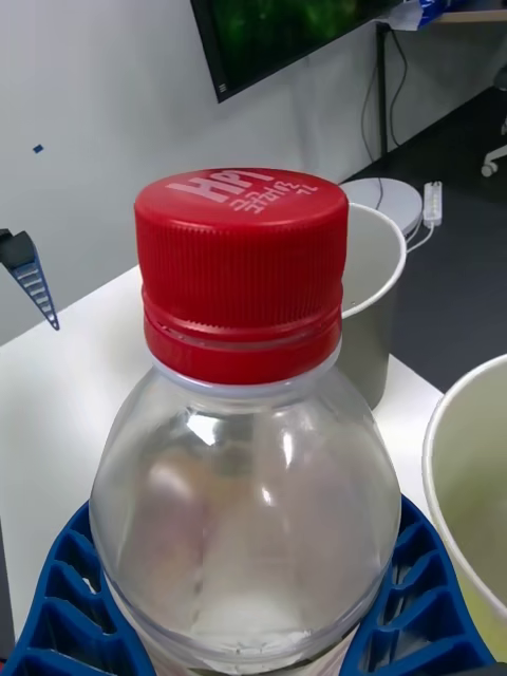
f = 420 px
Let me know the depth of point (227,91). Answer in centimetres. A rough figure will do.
approx. 134 cm
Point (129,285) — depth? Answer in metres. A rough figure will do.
approx. 0.91 m
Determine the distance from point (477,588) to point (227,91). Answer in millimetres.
approx. 1480 mm
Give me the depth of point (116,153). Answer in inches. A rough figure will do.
approx. 62 in
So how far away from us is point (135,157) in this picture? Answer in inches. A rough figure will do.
approx. 64 in
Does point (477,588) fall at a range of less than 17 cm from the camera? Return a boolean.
false
